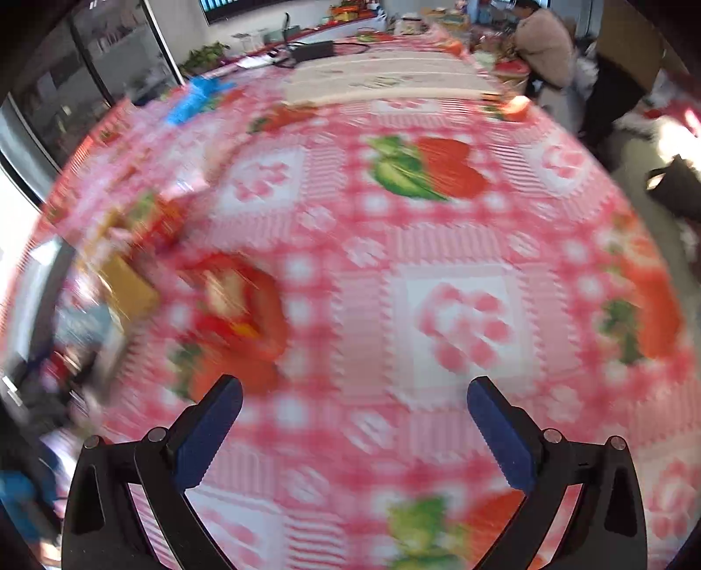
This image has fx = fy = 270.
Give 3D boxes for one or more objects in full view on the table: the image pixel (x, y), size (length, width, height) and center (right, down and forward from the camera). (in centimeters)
- red snack packet: [243, 313], [8.0, 6.1, 1.7], [-7.1, 0.6, 13.9] cm

